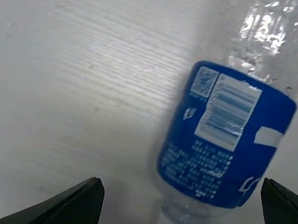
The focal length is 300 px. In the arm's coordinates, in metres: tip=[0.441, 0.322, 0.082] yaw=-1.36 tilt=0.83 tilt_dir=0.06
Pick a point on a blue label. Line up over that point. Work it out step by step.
Blue label: at (225, 149)
Going straight down, the gripper lands at: (179, 183)
Offset right in the image ≈ 0.022 m
Offset up in the image ≈ 0.019 m
Image right, in the arm's axes = (cos(yaw), sin(yaw)) = (cos(-1.36), sin(-1.36)) = (0.209, -0.978)
Image up, in the arm's axes = (-sin(yaw), cos(yaw)) = (0.978, 0.209)
Move = offset right · image right + offset up · image up = 0.022 · (0.209, -0.978) + 0.019 · (0.978, 0.209) = (0.023, -0.018) m
Target = tip + move = (0.441, 0.322) + (0.023, -0.018) = (0.464, 0.304) m
Distance to move = √(0.023² + (-0.018)²) = 0.029 m
Lined up before the move (within 0.02 m)? 0.029 ≥ 0.02, so no
